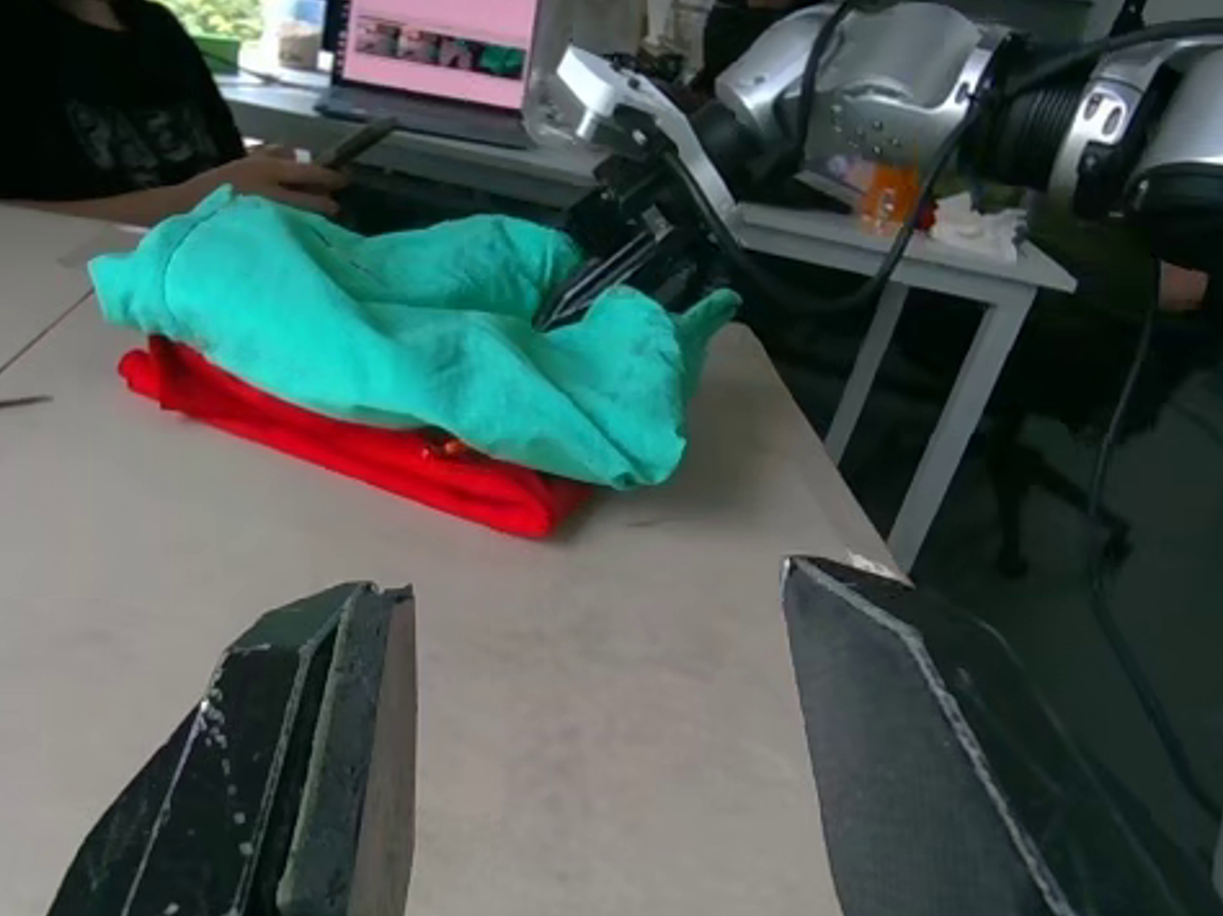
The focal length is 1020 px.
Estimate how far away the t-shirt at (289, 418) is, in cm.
41.2
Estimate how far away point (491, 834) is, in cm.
24.7
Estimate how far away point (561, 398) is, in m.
0.351
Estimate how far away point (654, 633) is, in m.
0.337
